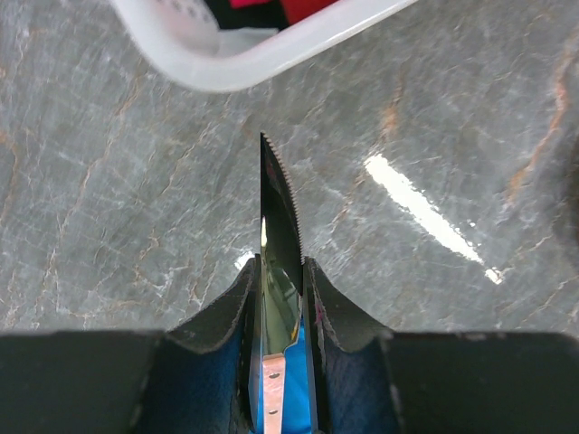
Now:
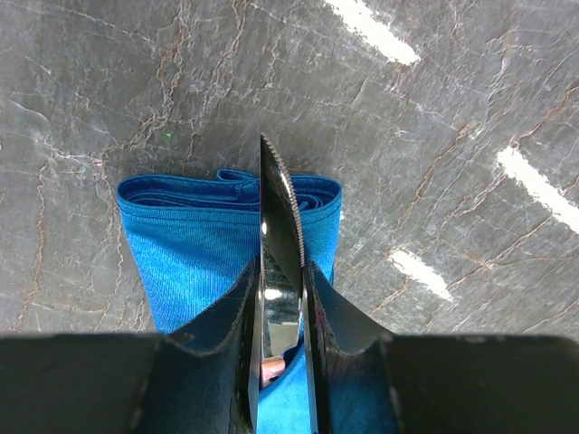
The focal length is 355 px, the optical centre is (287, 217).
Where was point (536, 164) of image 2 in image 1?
hidden
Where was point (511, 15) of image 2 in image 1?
[448, 310]
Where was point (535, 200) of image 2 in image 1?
hidden
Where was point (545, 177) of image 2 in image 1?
hidden
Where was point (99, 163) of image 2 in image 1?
hidden
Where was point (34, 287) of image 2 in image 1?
hidden
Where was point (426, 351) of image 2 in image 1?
on the gripper
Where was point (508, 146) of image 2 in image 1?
hidden
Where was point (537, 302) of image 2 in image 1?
out of view
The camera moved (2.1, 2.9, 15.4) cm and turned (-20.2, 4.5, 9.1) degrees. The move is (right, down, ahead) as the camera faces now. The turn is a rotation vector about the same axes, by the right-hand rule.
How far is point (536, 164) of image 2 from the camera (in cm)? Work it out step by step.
In image 1: hidden, so can't triangulate
Depth ≈ 16.1 cm
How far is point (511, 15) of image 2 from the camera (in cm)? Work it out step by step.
In image 1: (448, 310)
Lens distortion: small
With the camera's turn undone = (448, 310) rotated by (20.2, -4.5, -9.1) degrees = (415, 159)
Disparity in y = 159 − 15 = 144 px
Pixels from centre = 159 − 217 = -58 px
Depth = (focal length × move down − pixels from centre × move ahead) / disparity = (355 × 2.9 − (-58) × 15.4) / 144 = (1029.5 − (-893.2)) / 144 = 1922.7 / 144 = 13.4 cm
